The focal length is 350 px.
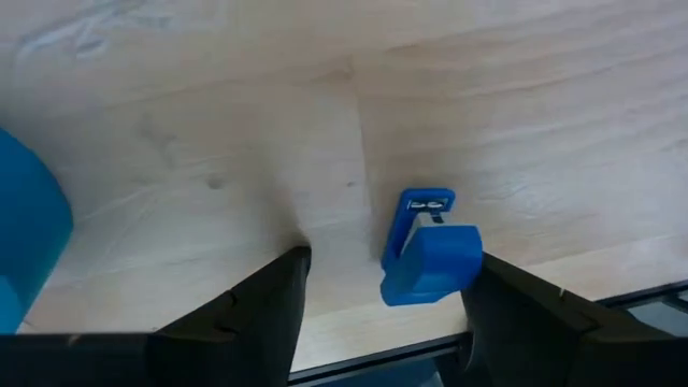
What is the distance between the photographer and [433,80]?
2.91 inches

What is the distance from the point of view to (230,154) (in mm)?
78

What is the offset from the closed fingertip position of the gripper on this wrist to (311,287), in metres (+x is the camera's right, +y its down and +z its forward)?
(-0.022, 0.011, 0.006)

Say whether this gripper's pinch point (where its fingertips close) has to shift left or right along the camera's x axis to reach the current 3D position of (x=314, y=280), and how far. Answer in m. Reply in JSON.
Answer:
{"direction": "left", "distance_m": 0.021}

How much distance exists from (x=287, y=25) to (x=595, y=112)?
0.08m

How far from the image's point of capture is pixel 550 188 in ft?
0.34

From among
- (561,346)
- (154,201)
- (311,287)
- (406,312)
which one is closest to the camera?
(561,346)

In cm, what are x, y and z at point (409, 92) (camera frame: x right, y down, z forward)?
(1.3, -2.2, 7.5)

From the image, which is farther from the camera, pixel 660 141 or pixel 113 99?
pixel 660 141

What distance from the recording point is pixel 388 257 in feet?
0.35

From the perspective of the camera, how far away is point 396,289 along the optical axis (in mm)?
100

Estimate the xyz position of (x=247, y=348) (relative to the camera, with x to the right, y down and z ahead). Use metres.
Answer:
(-0.018, 0.027, 0.062)

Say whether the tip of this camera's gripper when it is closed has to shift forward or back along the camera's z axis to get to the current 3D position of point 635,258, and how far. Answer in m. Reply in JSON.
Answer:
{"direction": "forward", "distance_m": 0.029}

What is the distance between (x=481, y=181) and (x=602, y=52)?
3.9 cm

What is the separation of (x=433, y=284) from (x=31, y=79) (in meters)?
0.09

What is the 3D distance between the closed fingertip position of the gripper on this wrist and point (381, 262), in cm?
0.4

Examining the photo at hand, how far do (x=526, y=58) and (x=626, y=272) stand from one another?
0.12 metres

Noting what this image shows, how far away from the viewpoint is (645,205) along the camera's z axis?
0.381ft

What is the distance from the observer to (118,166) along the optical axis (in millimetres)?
75

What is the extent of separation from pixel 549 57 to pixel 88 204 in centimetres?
10.9

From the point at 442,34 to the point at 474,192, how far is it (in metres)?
0.05

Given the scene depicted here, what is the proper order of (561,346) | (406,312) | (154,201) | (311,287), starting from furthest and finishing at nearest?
(406,312), (311,287), (154,201), (561,346)

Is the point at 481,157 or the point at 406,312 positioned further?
the point at 406,312

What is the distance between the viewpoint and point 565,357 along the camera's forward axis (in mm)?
60

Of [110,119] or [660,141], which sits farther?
[660,141]

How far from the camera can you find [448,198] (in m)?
0.10

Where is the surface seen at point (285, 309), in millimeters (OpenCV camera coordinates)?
(-15, 27, 83)
